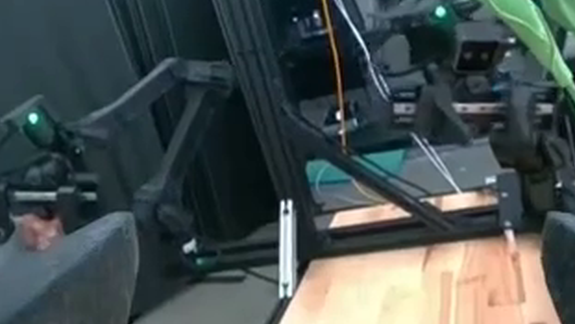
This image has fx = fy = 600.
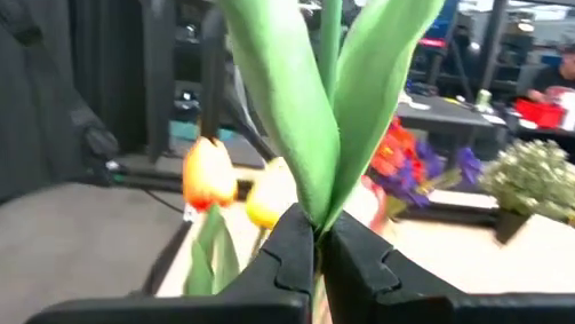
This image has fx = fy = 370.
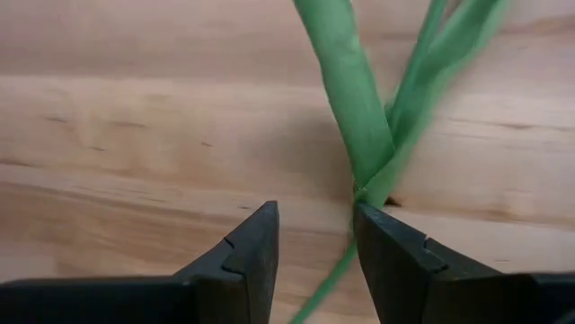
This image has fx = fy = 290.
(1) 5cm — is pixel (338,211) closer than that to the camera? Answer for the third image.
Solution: no
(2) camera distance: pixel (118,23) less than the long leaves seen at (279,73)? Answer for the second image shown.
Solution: no
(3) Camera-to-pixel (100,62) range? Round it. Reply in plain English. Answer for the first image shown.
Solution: The picture puts pixel (100,62) at a depth of 266cm.
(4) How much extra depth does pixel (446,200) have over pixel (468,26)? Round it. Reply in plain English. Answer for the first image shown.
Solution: The extra depth of pixel (446,200) over pixel (468,26) is 41cm.
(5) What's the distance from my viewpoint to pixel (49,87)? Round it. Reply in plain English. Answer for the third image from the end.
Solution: The estimated depth of pixel (49,87) from the camera is 250cm.
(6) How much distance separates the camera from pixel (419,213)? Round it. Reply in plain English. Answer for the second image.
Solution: Pixel (419,213) appears at a camera distance of 88cm.
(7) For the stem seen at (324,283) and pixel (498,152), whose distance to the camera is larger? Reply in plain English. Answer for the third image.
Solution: When the stem seen at (324,283) and pixel (498,152) are compared by camera distance, the farther is the stem seen at (324,283).
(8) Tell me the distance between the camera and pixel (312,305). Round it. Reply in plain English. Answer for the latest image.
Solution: Pixel (312,305) appears at a camera distance of 13cm.
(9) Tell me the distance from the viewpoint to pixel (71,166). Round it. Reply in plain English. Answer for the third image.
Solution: The range from the camera to pixel (71,166) is 14cm.
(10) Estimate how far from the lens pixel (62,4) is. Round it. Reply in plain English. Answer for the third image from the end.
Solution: The estimated depth of pixel (62,4) from the camera is 254cm.
